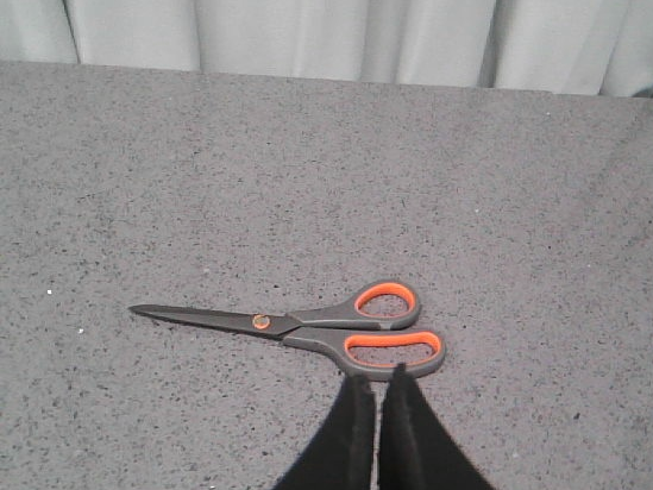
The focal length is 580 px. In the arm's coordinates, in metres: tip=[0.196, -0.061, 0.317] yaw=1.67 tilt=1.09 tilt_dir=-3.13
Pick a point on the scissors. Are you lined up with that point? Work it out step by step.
Scissors: at (322, 331)
Going straight down, the gripper lands: below the picture
Offset right in the picture ≈ 0.005 m
Offset up in the picture ≈ 0.157 m
Picture right, in the arm's axes = (cos(yaw), sin(yaw)) = (cos(1.67), sin(1.67)) = (-0.099, 0.995)
Picture up, in the arm's axes = (-sin(yaw), cos(yaw)) = (-0.995, -0.099)
Move = offset right × picture right + offset up × picture up = 0.005 × (-0.099, 0.995) + 0.157 × (-0.995, -0.099) = (-0.157, -0.011) m
Target = tip + move = (0.196, -0.061) + (-0.157, -0.011) = (0.039, -0.072) m
Distance to move = √((-0.157)² + (-0.011)²) = 0.157 m
Lined up (within 0.02 m)? 0.157 ≥ 0.02, so no
